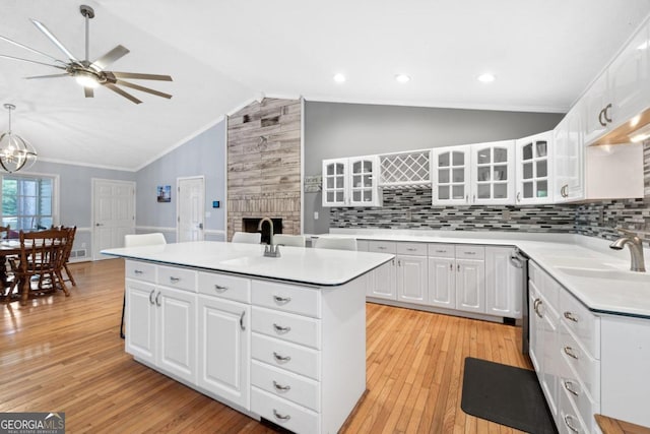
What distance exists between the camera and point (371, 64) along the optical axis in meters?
3.29

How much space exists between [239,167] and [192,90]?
156 centimetres

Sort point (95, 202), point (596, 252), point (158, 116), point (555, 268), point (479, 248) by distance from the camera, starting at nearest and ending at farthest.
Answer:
point (555, 268)
point (596, 252)
point (479, 248)
point (158, 116)
point (95, 202)

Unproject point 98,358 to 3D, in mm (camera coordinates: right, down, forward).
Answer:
(-1846, 1148, 2375)

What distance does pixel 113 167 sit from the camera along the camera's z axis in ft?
24.1

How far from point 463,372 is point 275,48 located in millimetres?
3772

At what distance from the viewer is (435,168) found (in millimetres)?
3650

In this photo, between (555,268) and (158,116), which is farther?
(158,116)

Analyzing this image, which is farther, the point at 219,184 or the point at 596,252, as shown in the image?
the point at 219,184

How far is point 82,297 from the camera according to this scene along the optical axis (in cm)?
405

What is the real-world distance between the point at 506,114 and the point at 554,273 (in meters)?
2.89

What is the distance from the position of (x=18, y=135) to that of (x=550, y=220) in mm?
8396

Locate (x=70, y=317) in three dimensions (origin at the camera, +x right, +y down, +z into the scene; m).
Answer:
(-2.85, 1.13, 3.27)

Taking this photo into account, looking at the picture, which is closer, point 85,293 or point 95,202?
point 85,293

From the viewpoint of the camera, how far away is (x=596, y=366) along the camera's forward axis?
104 centimetres

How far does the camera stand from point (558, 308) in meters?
1.51

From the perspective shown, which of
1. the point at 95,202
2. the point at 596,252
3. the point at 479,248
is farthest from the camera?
the point at 95,202

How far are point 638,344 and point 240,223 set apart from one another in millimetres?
5656

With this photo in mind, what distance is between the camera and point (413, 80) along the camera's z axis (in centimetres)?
346

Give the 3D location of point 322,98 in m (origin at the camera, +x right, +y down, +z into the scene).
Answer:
(-0.04, -2.01, 4.93)

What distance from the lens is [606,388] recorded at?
102cm

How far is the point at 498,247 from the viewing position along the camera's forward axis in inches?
121

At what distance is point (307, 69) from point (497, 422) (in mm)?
4027
